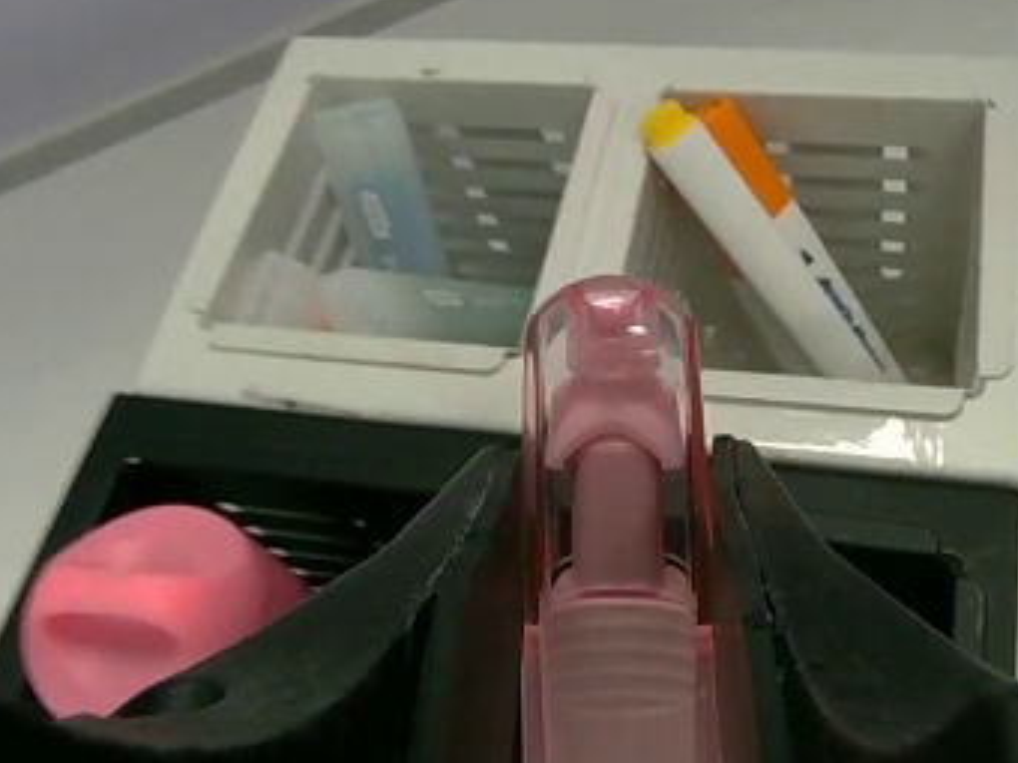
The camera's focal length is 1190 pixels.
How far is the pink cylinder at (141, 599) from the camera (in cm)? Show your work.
Actual size ~ 4.2 cm
Edge pixels: (22, 666), (249, 539)
Size in the image = sqrt((249 - 22)**2 + (666 - 539)**2) = 260 px
Distance = focal length * actual size / size in the image = 1190 * 4.2 / 260 = 19.2 cm
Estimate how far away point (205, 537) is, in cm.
19.7
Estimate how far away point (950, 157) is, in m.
0.274
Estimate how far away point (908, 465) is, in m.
0.210
